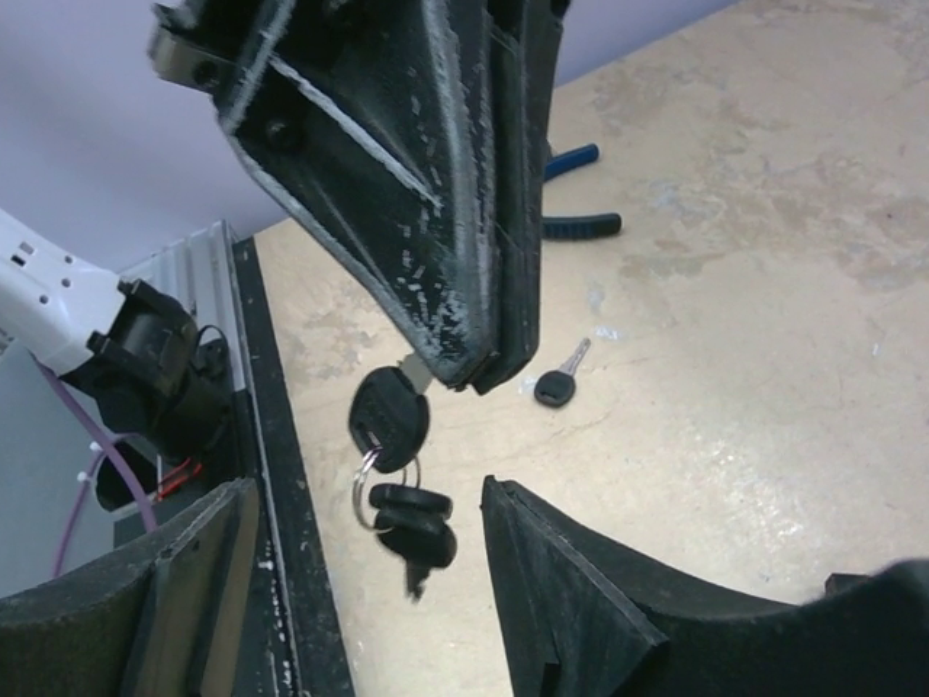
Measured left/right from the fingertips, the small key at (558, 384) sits 0.133 m to the right.
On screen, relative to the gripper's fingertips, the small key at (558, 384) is higher.
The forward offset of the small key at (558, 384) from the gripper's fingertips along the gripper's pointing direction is 0.232 m.
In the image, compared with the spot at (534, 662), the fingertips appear higher.
